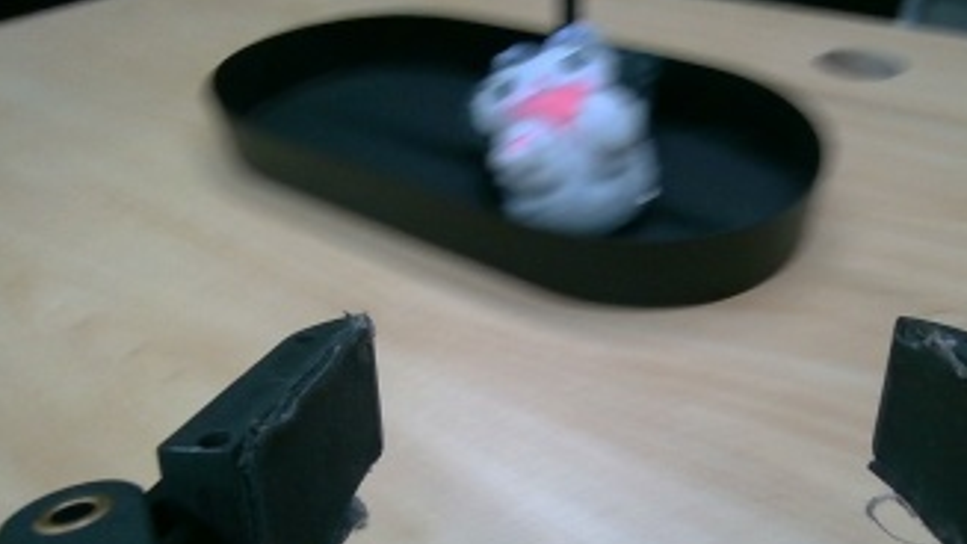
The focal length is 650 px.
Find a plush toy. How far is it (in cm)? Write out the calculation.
Position in the image: (557, 113)
Edges: (488, 164), (647, 108)
Span in the image = √((647 - 488)² + (164 - 108)²) = 169 px
True span ≈ 6.3 cm
Depth = focal length · true span / span in the image = 650 · 6.3 / 169 = 24.2 cm
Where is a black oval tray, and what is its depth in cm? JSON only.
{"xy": [344, 96], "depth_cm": 35.2}
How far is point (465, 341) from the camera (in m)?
0.211
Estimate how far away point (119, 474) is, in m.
0.173
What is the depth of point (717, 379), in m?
0.198
